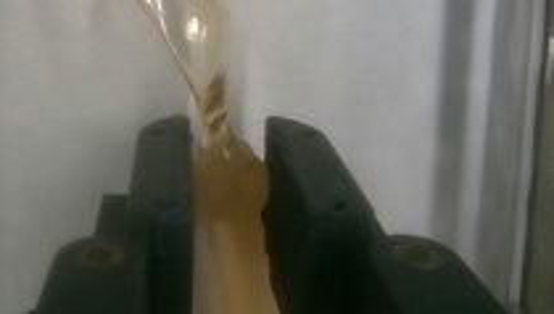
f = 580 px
Query: How far is the spot at [539, 286] from me, looking through this camera?
Result: 14.3 cm.
Query: How far is the spot at [1, 17] from me, looking through this camera?
Result: 9.6 cm.
Query: How far is the spot at [428, 130] from me, looking through this camera?
Result: 13.5 cm.
Query: How far is the spot at [375, 146] from me, looking through this camera?
Result: 13.0 cm.
Query: How far is the spot at [492, 209] from me, looking through this camera?
Result: 14.4 cm.
Query: How far is the spot at [9, 69] from me, looking through this camera?
Result: 9.8 cm.
Query: How far does the spot at [550, 130] lie from the point of view of this shot?
Result: 14.0 cm.
